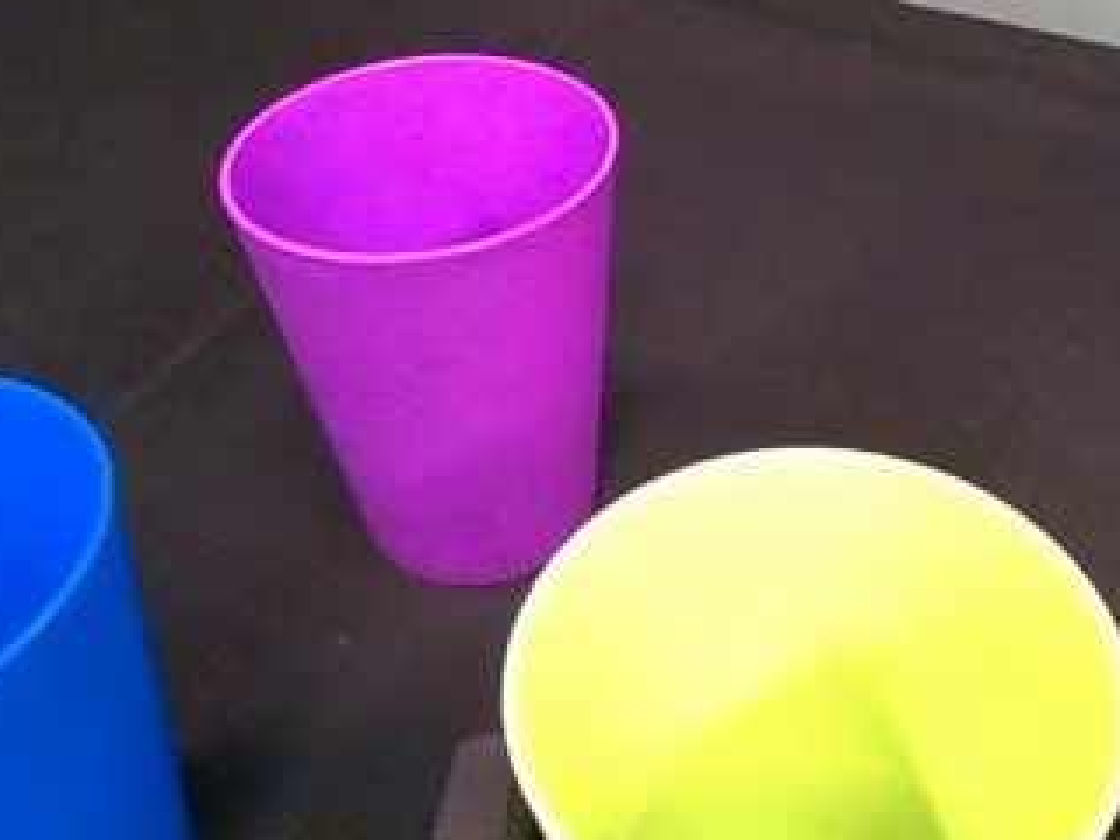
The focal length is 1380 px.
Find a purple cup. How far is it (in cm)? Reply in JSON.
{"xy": [428, 302], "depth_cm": 20.4}
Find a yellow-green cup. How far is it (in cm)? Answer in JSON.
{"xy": [817, 747], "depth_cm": 17.9}
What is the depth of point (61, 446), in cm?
17.6
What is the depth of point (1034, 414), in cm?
29.3
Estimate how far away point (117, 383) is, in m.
0.304
